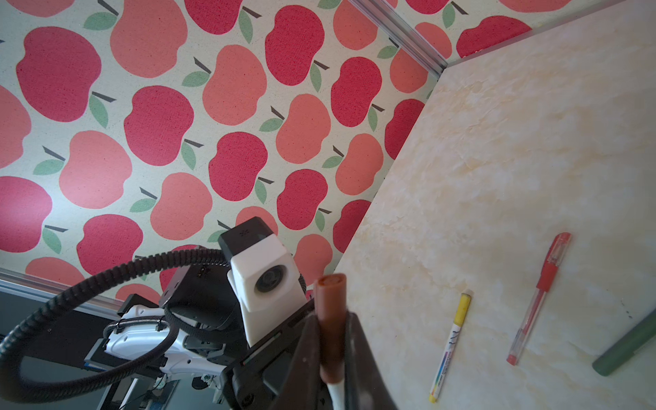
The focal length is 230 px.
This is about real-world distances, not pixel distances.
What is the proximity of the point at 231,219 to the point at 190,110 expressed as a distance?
0.947ft

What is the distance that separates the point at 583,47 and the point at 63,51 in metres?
0.965

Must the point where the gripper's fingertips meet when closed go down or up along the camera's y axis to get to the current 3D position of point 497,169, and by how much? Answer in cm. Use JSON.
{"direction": "up", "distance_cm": 9.4}

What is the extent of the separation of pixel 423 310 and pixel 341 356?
1.157 feet

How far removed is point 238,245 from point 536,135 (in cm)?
43.7

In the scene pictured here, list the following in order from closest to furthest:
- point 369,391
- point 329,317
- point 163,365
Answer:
point 369,391, point 329,317, point 163,365

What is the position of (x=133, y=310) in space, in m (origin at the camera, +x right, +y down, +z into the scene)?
(-0.298, 0.160, 0.348)

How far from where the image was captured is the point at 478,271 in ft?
1.088

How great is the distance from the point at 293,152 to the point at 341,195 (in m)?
0.196

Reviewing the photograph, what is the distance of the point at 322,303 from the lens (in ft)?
0.275

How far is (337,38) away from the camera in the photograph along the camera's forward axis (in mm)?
631

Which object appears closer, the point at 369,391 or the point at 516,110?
the point at 369,391

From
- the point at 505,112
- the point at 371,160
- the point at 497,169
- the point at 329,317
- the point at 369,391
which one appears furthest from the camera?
the point at 371,160

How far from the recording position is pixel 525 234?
0.300 m

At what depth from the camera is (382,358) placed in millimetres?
413

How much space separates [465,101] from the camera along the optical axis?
0.516m

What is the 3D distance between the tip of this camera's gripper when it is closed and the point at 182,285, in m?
0.130

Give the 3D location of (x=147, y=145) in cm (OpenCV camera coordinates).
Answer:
(-45.9, -12.2, 57.5)

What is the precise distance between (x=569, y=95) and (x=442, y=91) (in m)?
0.313

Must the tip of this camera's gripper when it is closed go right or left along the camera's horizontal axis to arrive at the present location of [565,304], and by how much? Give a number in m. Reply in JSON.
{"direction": "right", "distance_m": 0.247}

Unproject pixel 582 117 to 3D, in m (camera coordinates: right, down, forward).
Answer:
(0.332, -0.098, 0.300)

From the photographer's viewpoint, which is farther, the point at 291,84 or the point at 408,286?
the point at 291,84

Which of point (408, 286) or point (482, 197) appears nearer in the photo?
point (482, 197)

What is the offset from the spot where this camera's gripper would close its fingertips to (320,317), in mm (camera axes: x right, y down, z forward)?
(-4, -9, -10)

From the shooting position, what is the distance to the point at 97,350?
0.296 m

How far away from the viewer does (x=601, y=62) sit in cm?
30.9

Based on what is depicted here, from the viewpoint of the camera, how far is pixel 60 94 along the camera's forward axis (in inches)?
20.02
